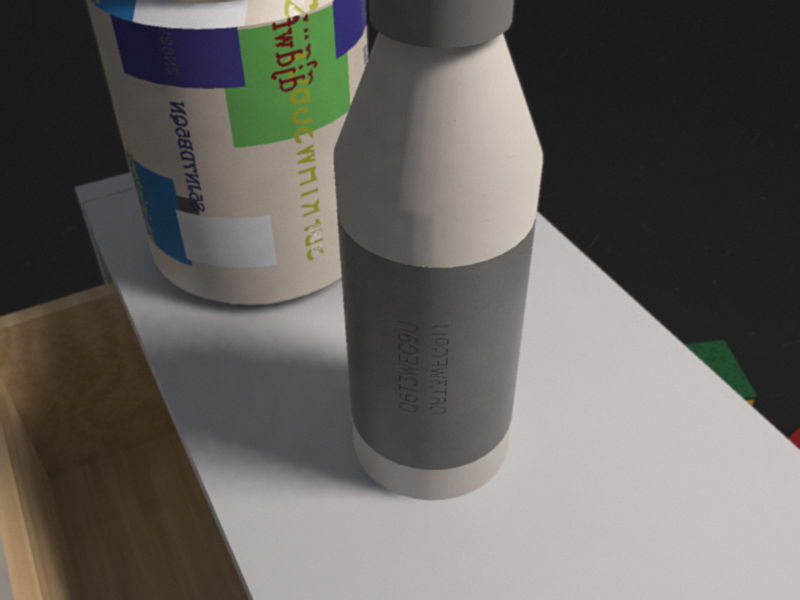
Find the distance between the bottle at pixel (435,244) and the camera. 19.0 centimeters.
Going by depth from the camera, is the point at (727,361) the nearer one relative to the point at (374,286)? No.
In terms of distance from the camera, by what margin does the point at (542,179) exceed the point at (105,489)? 48.7 centimeters.
Work out whether the point at (755,56) or the point at (718,476) is the more distant one. The point at (755,56).
Quick one: depth of the point at (113,365)? 41.0 centimeters.
Measure the straight-line distance from the bottle at pixel (435,244) to the point at (105,489). 30.6 centimeters.
what is distance between the point at (727,361) and the point at (718,476) 42.8 centimeters.
